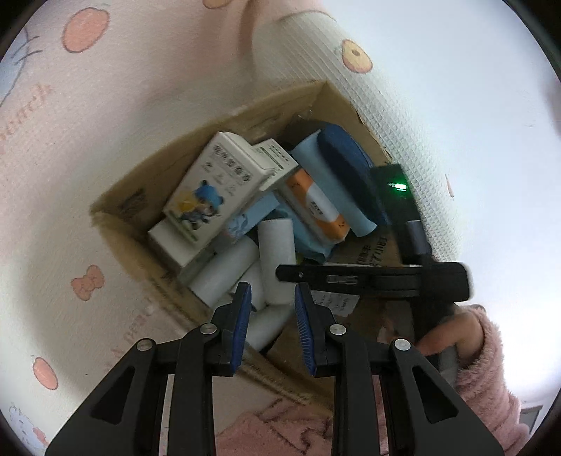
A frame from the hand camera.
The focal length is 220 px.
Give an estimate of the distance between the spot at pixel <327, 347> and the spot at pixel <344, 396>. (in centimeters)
They're about 2.4 centimeters apart.
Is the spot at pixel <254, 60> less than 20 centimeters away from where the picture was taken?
Nope
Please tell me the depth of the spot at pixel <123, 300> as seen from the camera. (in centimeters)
Close to 20.7 centimeters.
